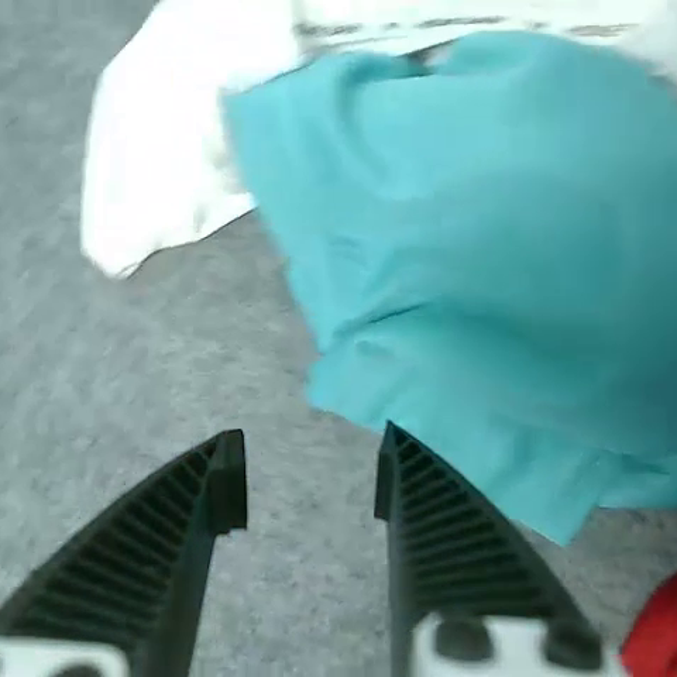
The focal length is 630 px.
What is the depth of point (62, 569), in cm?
9.0
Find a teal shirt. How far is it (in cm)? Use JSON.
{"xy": [511, 254], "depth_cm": 19.3}
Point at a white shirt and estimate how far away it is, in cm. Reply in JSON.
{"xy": [172, 140], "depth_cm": 24.6}
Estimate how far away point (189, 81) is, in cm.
22.9
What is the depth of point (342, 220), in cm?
22.1
